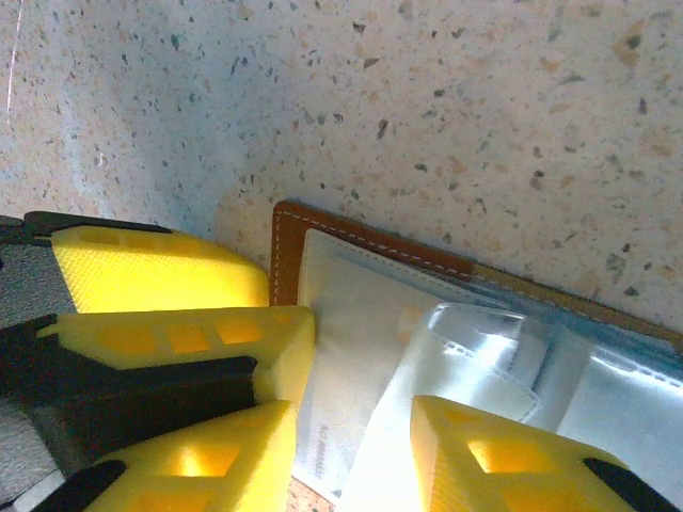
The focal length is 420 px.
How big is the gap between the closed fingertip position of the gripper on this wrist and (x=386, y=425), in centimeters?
2.3

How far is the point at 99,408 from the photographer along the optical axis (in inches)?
2.56

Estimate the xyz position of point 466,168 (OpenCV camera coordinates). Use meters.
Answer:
(0.026, -0.020, 0.088)

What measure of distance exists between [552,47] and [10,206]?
286 mm

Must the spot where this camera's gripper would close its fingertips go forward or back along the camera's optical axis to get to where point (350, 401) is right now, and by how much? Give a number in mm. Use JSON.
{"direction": "forward", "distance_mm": 25}

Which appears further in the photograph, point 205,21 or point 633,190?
point 205,21

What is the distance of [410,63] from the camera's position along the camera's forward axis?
8.7cm

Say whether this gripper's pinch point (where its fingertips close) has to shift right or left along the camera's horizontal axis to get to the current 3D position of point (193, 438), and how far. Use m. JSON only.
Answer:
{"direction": "left", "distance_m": 0.027}

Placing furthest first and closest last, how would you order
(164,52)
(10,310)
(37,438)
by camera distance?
(164,52), (10,310), (37,438)

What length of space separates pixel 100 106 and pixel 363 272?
4.87 inches

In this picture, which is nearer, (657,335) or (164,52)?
(657,335)

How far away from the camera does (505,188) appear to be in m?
0.085

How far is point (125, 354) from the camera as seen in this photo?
0.076 metres

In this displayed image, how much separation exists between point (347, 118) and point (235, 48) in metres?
0.039

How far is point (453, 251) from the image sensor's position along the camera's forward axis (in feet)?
0.316

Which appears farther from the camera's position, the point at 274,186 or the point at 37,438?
the point at 274,186

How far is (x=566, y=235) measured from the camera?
8.2cm

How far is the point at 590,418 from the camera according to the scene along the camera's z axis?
0.272ft

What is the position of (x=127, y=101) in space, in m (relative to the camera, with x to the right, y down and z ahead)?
(-0.076, -0.056, 0.145)

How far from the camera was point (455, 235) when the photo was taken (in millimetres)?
95

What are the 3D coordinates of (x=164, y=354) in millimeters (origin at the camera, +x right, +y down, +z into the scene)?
(-34, 18, 79)

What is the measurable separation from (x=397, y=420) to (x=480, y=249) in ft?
0.164

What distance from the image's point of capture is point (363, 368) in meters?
0.113

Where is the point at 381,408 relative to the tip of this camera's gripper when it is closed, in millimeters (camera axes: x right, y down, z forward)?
(9, 5, 18)

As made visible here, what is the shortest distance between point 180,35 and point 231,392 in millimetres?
103

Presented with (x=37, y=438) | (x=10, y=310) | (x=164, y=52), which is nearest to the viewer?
(x=37, y=438)

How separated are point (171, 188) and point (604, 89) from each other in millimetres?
131
